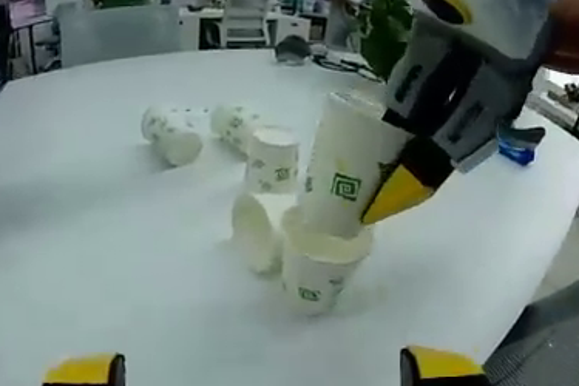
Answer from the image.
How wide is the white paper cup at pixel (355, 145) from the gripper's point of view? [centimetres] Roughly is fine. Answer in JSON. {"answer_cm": 5}
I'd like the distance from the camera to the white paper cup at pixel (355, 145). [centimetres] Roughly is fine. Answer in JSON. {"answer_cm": 18}
